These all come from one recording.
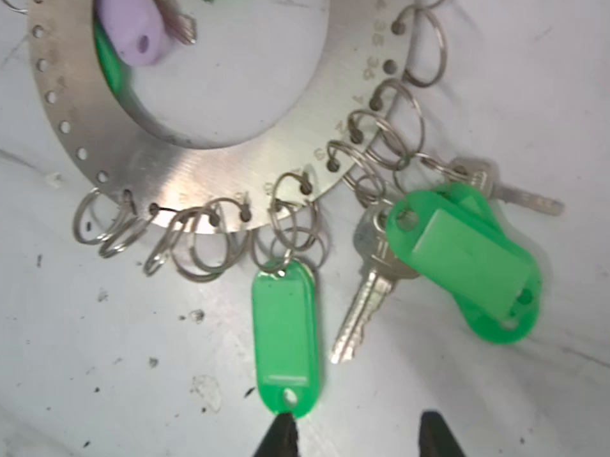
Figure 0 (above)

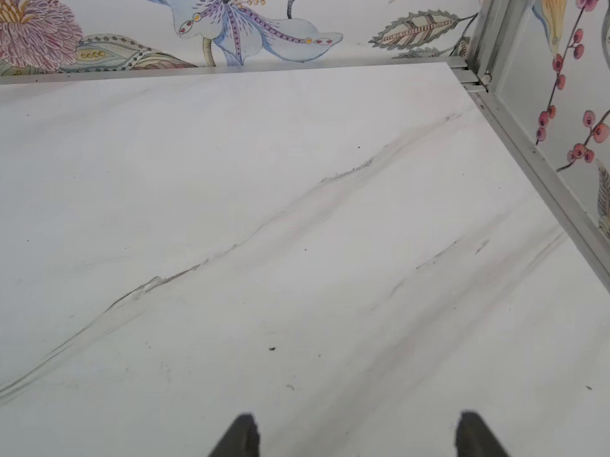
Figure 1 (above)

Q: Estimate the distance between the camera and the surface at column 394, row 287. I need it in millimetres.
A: 272 millimeters
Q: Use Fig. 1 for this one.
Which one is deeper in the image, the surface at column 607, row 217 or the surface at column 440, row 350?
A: The surface at column 607, row 217
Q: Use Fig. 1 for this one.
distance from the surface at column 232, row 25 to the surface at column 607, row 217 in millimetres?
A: 392 millimeters
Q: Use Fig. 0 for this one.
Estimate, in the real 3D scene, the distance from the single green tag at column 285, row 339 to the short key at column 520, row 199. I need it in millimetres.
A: 85 millimeters
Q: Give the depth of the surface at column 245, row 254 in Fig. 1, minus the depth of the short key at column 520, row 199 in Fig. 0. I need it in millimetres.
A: 164 millimeters
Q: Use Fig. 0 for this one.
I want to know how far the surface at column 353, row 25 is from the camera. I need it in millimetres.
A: 135 millimeters
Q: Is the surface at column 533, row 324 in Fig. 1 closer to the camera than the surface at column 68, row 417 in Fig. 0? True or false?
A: False
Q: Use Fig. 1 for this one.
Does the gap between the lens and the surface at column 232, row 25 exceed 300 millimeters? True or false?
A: True
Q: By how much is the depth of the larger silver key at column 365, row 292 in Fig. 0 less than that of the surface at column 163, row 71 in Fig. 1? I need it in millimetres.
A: 307 millimeters
